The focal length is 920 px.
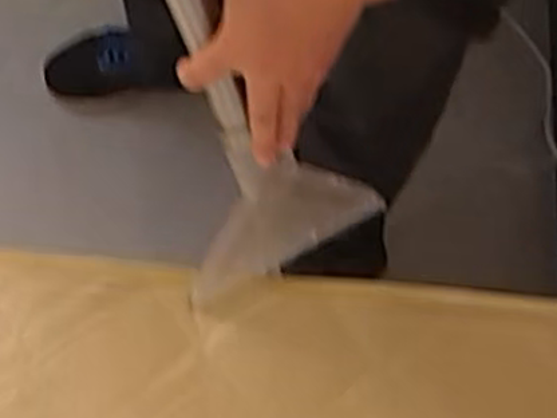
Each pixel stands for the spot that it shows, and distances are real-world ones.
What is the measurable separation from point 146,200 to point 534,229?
512 millimetres

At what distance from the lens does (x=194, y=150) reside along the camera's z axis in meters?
1.24

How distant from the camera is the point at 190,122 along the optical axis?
1232 millimetres

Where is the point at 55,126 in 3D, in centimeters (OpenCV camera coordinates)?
(-31.1, -11.5, 126.7)

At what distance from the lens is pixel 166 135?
1260mm

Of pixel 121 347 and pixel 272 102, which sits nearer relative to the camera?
pixel 272 102

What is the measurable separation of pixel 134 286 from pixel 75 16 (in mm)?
639

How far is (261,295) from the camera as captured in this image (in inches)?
30.17

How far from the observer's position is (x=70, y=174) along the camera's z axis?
1.25m

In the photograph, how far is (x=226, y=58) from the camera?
586 millimetres

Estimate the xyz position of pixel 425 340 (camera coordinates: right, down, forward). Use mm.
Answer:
(118, 107, 752)

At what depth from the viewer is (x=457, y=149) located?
110.0 cm

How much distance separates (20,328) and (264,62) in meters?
0.33

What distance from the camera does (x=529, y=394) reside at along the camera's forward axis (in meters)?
0.73

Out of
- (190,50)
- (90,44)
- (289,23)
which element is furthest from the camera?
(90,44)

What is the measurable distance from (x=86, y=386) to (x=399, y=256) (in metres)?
0.46

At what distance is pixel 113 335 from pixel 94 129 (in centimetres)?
56.1

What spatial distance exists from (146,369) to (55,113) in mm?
618

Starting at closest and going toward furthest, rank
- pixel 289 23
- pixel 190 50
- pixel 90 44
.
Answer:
pixel 289 23 < pixel 190 50 < pixel 90 44

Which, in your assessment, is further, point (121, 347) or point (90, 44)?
point (90, 44)

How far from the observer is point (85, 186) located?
1.25 m

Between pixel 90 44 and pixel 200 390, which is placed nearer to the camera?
pixel 200 390

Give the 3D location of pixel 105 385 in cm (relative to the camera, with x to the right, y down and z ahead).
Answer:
(-14.3, 14.5, 75.0)
